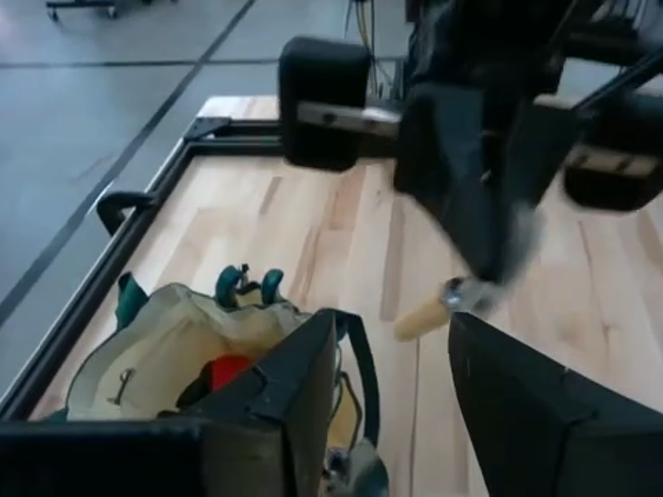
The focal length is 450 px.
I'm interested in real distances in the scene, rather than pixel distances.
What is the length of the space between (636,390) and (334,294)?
0.294 metres

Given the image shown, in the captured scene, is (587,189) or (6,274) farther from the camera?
(6,274)

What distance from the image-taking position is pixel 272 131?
0.714m

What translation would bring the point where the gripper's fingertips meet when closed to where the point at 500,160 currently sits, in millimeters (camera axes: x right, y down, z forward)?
(55, -57, 75)

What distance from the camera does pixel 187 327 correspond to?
0.355m

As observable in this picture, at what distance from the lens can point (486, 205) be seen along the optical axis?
16.3 cm

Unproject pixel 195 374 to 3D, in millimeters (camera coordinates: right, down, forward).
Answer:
(-111, 104, 370)

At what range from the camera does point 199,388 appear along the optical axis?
1.163ft

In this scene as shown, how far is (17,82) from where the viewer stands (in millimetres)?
3055

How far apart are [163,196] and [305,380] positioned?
0.613m

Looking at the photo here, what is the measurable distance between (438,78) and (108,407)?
0.284 m

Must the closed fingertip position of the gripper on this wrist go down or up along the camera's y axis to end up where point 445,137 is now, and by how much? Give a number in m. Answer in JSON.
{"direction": "up", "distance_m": 0.065}

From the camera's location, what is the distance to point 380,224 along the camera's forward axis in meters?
0.555

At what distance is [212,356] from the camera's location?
1.238ft

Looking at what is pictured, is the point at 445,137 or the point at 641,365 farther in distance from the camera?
the point at 641,365

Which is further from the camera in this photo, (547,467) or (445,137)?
(445,137)

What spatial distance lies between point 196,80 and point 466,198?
298.3 cm

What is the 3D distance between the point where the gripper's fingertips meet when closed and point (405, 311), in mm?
359

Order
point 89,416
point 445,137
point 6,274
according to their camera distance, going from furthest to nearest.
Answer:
point 6,274
point 89,416
point 445,137

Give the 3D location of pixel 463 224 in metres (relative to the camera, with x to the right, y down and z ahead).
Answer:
(0.049, -0.009, 0.163)

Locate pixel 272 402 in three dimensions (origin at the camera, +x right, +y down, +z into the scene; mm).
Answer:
(-8, 22, 63)

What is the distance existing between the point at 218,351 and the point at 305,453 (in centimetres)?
32.3

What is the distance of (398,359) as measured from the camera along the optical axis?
422mm

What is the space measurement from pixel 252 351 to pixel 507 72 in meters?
0.275

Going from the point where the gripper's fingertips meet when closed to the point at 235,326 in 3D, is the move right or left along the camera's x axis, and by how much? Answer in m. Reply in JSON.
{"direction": "left", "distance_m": 0.086}

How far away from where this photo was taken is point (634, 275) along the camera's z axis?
0.457 metres

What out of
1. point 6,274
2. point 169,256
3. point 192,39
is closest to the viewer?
point 169,256
